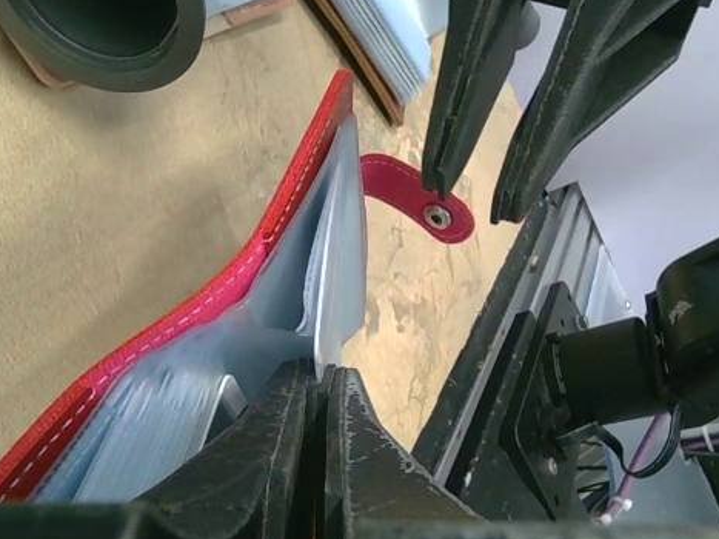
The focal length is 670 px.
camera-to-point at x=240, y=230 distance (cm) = 24.5
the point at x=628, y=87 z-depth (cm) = 17.6
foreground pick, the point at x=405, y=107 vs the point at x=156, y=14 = point at x=156, y=14
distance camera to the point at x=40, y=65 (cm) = 18.1
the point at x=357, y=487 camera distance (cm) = 7.9
